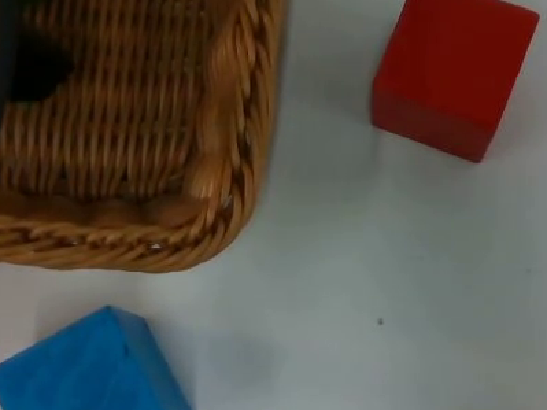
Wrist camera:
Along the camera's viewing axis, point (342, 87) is 36.1 centimeters out.
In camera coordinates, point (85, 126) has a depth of 35.2 centimeters.
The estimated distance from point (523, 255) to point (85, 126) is 18.7 centimeters.
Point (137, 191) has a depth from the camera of 34.8 centimeters.
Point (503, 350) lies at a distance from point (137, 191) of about 16.2 centimeters.
